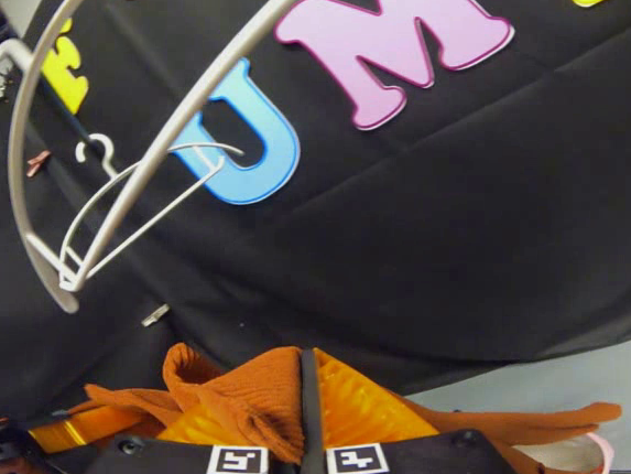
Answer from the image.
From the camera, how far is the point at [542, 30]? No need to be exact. 15 inches.
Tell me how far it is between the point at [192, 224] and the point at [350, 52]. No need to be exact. 24 inches.
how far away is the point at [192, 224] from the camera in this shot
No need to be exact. 35 inches.
